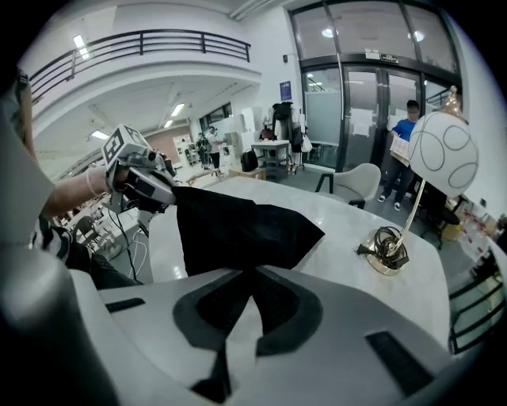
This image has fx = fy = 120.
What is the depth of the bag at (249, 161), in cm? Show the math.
Physical size ≈ 41.2 cm
Edge pixels: (249, 150), (249, 171)
Size in the image = 171 − 150 = 21 px
Distance from the camera = focal length × physical size ÷ size in the image = 120 × 41.2 ÷ 21 = 235.4 cm
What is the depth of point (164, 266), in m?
0.297
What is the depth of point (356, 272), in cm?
21.8
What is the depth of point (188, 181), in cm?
111.2
